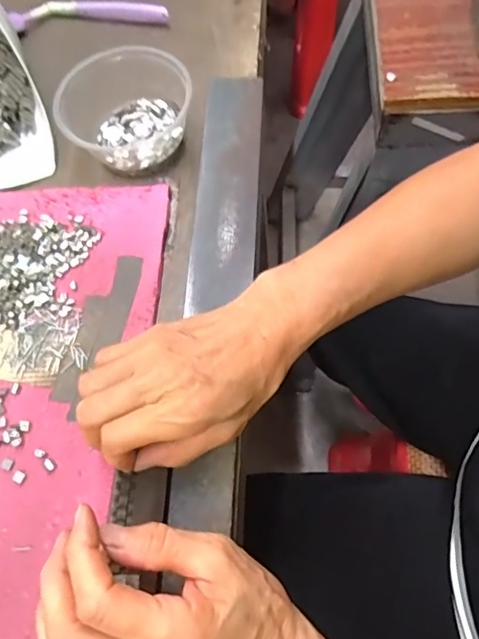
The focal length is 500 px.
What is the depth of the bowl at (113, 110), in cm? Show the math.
Opposite edges: (52, 110), (188, 110)
Physical size: about 11.1 cm
Size in the image = 188 - 52 = 136 px
Depth = focal length * physical size / size in the image = 500 * 11.1 / 136 = 40.8 cm
